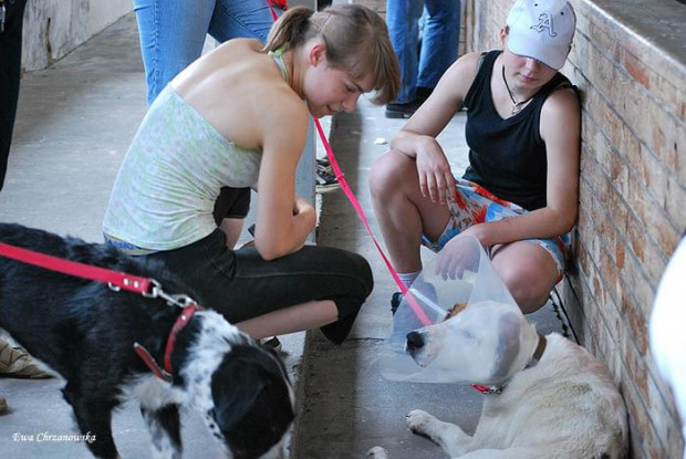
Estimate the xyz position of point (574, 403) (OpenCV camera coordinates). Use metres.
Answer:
(0.61, 0.45, 2.54)

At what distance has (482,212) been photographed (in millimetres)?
3428

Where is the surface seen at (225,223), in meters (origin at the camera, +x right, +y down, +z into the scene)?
(-0.39, -0.02, 3.23)

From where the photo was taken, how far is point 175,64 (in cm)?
338

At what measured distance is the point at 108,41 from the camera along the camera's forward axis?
389 inches

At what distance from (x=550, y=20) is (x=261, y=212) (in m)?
1.21

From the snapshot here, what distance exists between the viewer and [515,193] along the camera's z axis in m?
3.44

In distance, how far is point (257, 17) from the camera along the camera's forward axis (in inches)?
137

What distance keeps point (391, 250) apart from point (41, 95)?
14.4 feet

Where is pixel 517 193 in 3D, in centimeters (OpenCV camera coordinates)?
(62, -13, 344)

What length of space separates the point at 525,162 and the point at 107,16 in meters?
8.59

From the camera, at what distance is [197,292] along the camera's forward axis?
266cm

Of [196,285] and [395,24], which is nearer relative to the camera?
[196,285]

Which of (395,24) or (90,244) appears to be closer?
(90,244)

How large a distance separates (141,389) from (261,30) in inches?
65.6

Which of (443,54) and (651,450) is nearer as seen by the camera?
(651,450)

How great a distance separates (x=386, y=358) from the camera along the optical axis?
10.3 feet

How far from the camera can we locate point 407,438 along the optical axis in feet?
9.64

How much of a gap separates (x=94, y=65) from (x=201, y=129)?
626 centimetres

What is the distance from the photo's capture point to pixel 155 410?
2.38 metres

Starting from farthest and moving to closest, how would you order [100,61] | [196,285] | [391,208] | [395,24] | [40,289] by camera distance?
[100,61]
[395,24]
[391,208]
[196,285]
[40,289]

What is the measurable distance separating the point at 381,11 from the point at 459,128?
1.67m

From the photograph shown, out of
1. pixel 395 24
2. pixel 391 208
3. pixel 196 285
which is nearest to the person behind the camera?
pixel 196 285
